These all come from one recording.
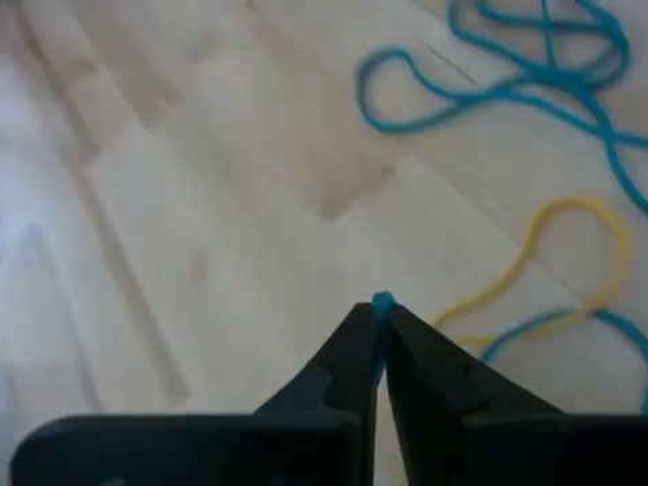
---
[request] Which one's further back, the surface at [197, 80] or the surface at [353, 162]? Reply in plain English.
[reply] Depth comparison of the surface at [197, 80] and the surface at [353, 162]: the farther is the surface at [197, 80].
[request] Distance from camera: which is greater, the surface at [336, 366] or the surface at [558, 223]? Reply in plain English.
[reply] Measured from the camera, the farther of the surface at [336, 366] and the surface at [558, 223] is the surface at [558, 223].
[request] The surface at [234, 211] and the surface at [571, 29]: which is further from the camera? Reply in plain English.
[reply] Measured from the camera, the farther of the surface at [234, 211] and the surface at [571, 29] is the surface at [234, 211].
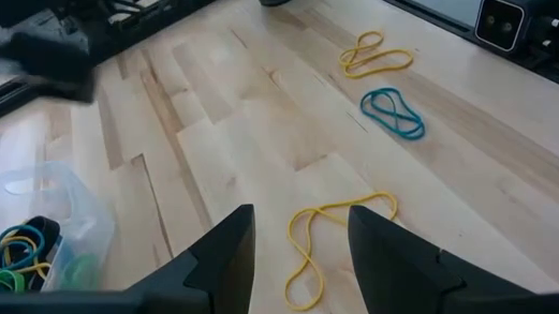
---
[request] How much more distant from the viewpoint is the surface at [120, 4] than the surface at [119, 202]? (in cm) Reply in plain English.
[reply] The depth of the surface at [120, 4] exceeds that of the surface at [119, 202] by 23.2 cm.
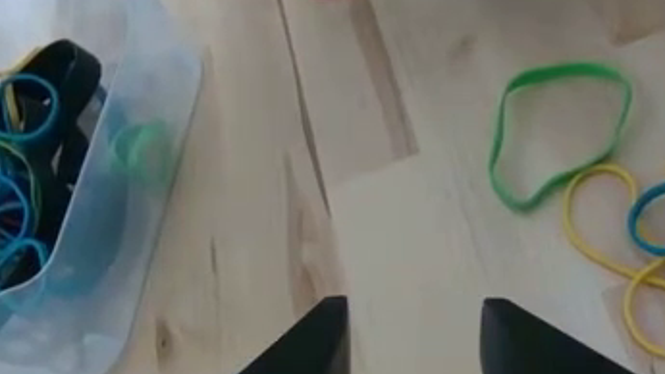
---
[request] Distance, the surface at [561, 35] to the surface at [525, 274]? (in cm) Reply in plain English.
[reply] The actual distance between the surface at [561, 35] and the surface at [525, 274] is close to 10.6 cm.
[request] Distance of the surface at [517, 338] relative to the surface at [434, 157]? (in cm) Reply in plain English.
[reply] The 3D distance between the surface at [434, 157] and the surface at [517, 338] comes to 17.5 cm.
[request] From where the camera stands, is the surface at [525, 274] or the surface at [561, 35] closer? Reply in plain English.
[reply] For the surface at [525, 274] versus the surface at [561, 35], closer to the camera is the surface at [525, 274].
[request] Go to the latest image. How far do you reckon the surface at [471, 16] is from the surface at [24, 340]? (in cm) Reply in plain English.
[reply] The estimated distance from the surface at [24, 340] to the surface at [471, 16] is 24.1 cm.
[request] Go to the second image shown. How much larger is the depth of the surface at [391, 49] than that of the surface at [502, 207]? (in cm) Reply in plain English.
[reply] Taking the surface at [502, 207] as the reference, the surface at [391, 49] is farther away by 14.1 cm.
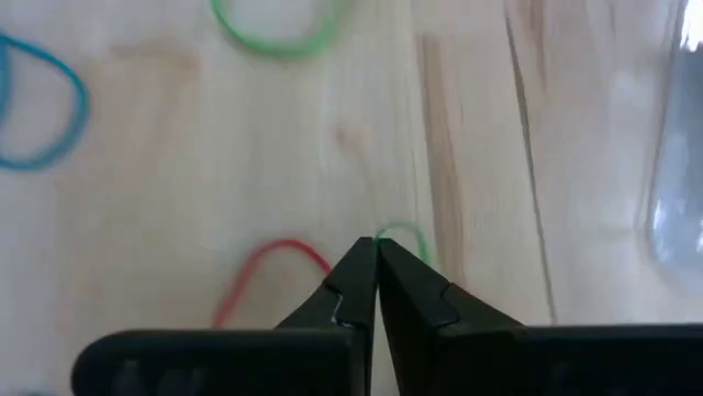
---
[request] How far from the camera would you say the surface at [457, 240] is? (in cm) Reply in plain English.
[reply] The surface at [457, 240] has a depth from the camera of 13.9 cm.
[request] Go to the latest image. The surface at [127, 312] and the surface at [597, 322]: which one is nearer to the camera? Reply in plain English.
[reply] Of the surface at [127, 312] and the surface at [597, 322], the camera is closer to the surface at [127, 312].
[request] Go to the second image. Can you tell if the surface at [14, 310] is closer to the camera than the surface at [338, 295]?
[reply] yes
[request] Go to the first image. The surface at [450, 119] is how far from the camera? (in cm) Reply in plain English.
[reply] From the lens, the surface at [450, 119] is about 16.3 cm away.
